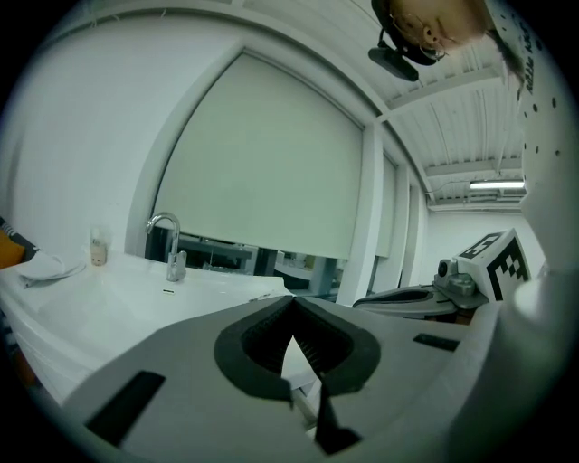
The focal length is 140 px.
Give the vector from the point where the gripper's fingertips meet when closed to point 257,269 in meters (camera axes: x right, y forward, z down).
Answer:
(-0.267, 0.940, 0.264)

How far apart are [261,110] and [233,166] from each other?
1.621ft

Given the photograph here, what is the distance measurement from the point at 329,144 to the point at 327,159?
16.9cm

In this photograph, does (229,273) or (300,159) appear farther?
(300,159)

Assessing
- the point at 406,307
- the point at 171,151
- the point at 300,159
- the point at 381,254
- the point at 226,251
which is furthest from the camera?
the point at 381,254

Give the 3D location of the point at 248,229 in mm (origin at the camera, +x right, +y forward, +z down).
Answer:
(-254, 814, -7)

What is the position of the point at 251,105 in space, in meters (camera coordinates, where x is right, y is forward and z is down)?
(-0.273, 0.743, -0.883)

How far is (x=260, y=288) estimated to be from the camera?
1.975 feet

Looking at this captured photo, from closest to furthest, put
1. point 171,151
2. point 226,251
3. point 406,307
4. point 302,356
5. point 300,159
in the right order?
point 406,307 < point 302,356 < point 171,151 < point 300,159 < point 226,251

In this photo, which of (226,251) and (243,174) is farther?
(226,251)

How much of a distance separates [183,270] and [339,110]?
1.894 meters

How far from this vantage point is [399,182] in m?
1.880

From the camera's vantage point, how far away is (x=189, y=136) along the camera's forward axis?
59.4 cm

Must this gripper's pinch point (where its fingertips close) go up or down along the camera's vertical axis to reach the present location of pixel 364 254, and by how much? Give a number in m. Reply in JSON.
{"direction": "down", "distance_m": 0.179}

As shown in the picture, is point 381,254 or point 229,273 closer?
point 229,273

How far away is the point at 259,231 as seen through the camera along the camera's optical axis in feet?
2.784

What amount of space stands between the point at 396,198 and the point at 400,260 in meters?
1.015

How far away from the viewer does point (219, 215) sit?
72.7 cm

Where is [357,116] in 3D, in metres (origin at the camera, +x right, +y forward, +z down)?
(0.803, 1.236, -1.354)

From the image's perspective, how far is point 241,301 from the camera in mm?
487

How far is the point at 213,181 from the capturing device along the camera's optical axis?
694 mm

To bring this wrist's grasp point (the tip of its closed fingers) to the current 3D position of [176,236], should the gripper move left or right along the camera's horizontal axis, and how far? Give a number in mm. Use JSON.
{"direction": "left", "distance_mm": 427}

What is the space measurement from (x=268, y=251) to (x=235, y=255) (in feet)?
1.829

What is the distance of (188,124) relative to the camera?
578 millimetres

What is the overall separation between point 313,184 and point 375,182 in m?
0.770

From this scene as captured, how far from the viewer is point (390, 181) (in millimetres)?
1818

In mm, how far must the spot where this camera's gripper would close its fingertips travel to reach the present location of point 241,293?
521
